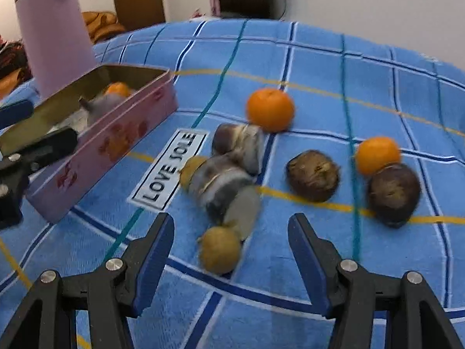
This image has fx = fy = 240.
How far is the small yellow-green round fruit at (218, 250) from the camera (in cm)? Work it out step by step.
Real size ≈ 2.3 cm
Edge pixels: (199, 250), (240, 250)
Size in the image = 240 - 199 = 41 px
Depth = focal length * real size / size in the image = 240 * 2.3 / 41 = 13.5 cm
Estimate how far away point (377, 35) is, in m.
0.997
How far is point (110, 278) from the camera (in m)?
0.064
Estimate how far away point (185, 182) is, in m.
0.167
